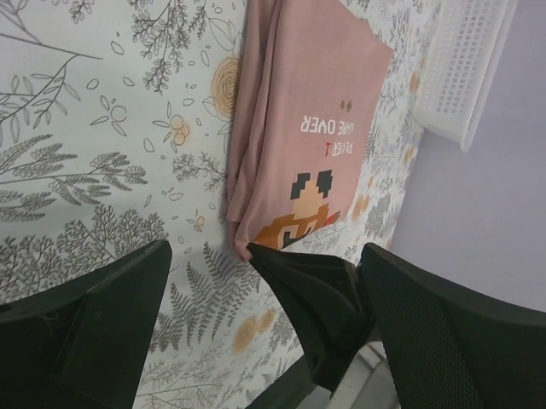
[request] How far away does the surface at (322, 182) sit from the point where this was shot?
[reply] Its depth is about 313 mm.
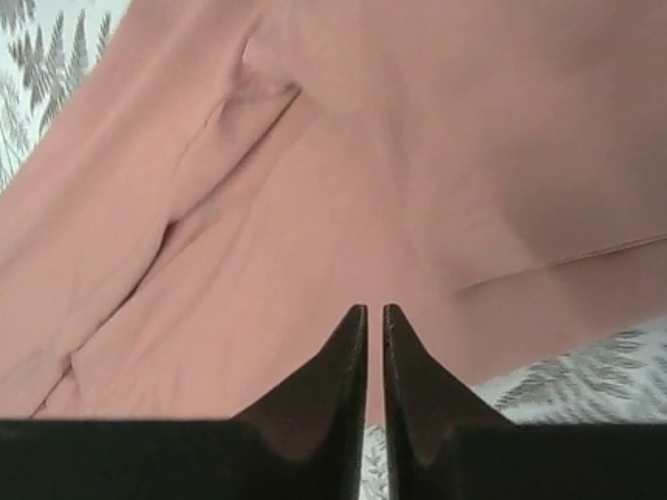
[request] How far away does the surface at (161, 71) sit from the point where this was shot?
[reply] Its depth is about 278 mm.
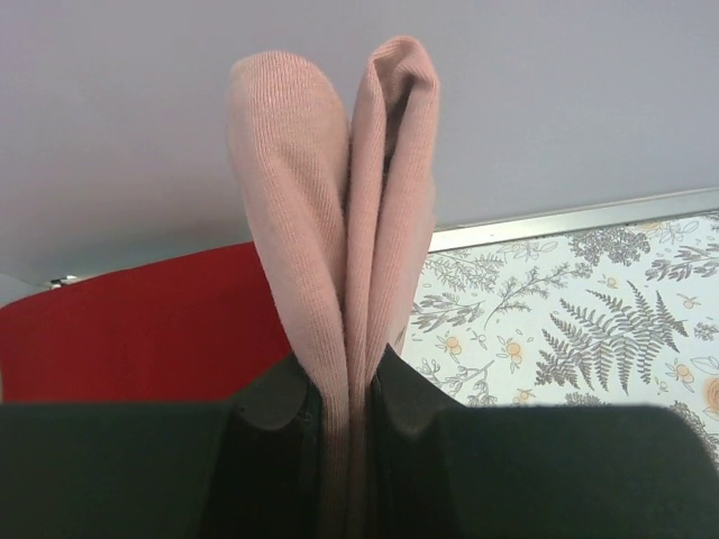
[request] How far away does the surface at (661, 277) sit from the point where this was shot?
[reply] Its depth is about 434 mm.
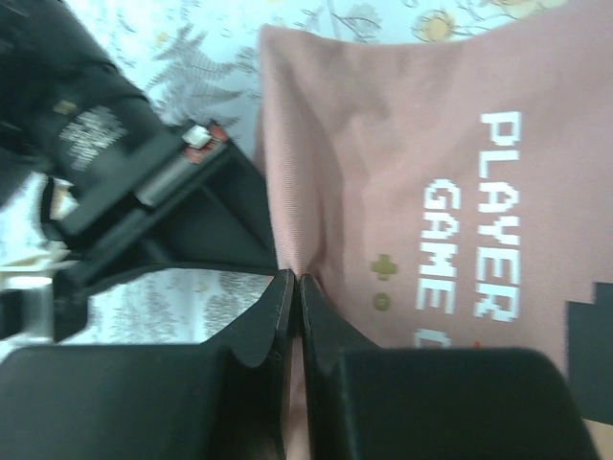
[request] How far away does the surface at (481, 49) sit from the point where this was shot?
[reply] Its depth is about 163 mm.
